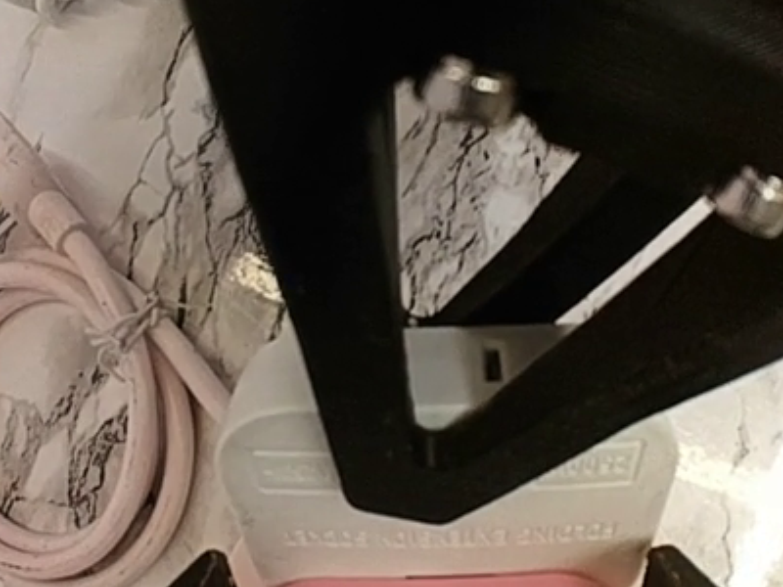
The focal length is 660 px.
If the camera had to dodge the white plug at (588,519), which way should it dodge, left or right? left
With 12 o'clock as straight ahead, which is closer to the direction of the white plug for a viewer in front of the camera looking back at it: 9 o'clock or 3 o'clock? 9 o'clock
